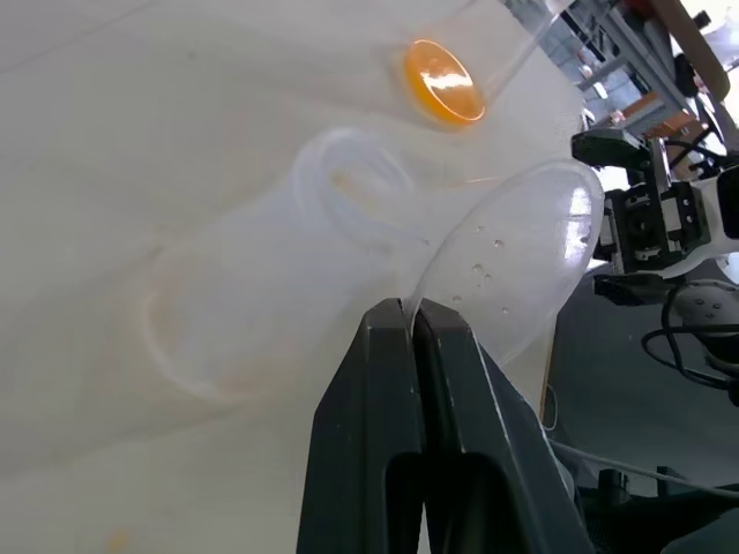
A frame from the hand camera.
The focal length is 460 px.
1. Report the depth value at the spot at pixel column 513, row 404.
0.065 m from the camera.
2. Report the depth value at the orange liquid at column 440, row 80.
0.410 m from the camera.
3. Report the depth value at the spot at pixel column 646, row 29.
1.062 m from the camera.
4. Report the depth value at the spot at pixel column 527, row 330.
0.123 m from the camera.
